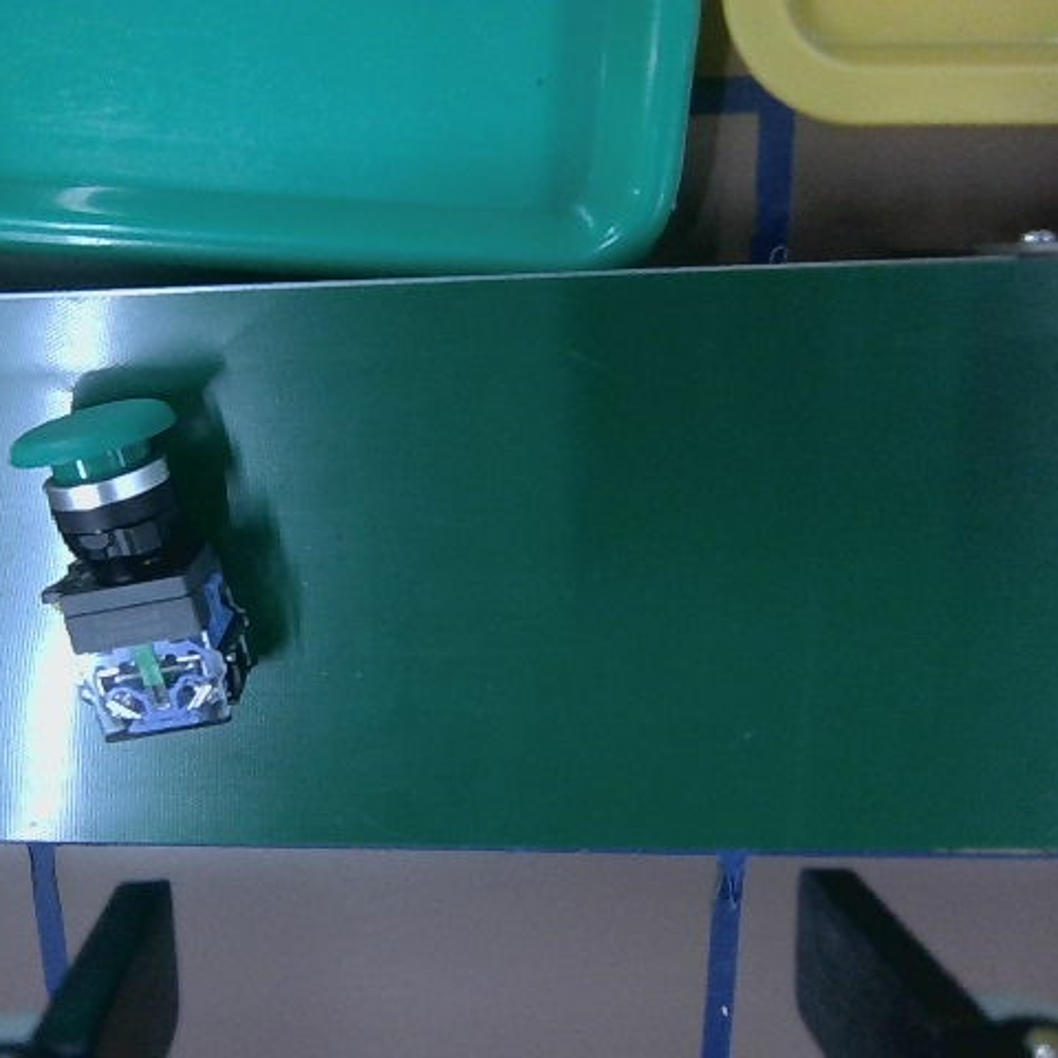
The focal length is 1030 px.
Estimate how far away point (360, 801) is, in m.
0.27
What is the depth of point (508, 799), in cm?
26.9
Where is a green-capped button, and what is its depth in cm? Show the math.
Pixel: (98, 441)
Edge pixels: (11, 462), (168, 427)
Span in pixels = √((168 − 11)² + (462 − 427)²) = 161 px
Physical span ≈ 3.5 cm
Distance from the camera = focal length × physical span ÷ span in pixels = 1030 × 3.5 ÷ 161 = 22.4 cm
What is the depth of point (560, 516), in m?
0.25
